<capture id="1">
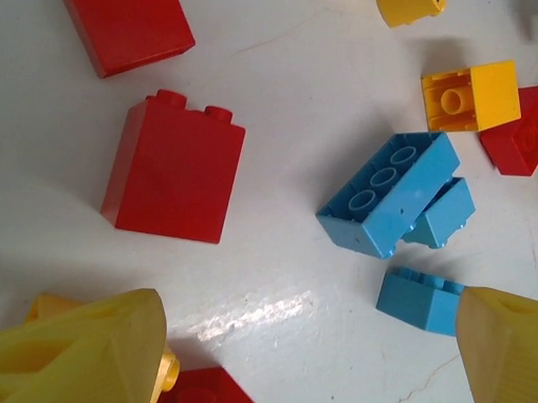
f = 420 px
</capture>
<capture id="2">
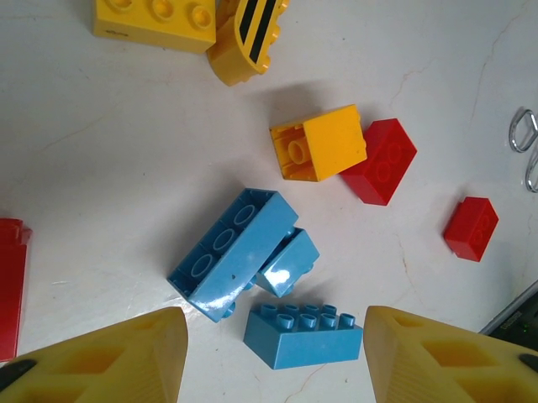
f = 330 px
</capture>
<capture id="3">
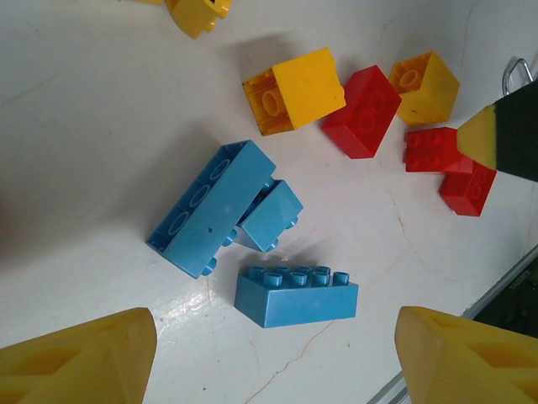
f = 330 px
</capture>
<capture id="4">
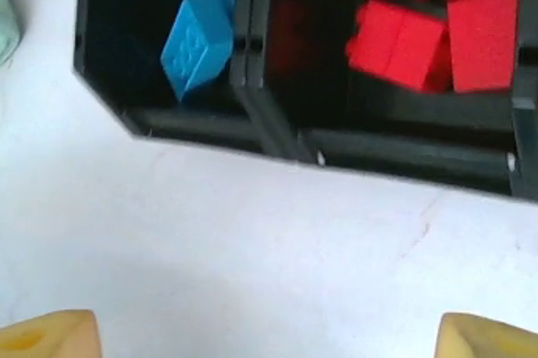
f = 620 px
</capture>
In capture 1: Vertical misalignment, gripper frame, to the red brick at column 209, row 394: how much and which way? down 2.5 in
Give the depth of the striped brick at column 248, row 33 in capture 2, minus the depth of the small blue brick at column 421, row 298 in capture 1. -1.9 in
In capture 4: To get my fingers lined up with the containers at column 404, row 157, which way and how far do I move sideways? right 2.3 in
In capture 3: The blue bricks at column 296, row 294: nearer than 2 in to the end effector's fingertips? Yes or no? no
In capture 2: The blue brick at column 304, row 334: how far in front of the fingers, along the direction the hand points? about 2.2 in
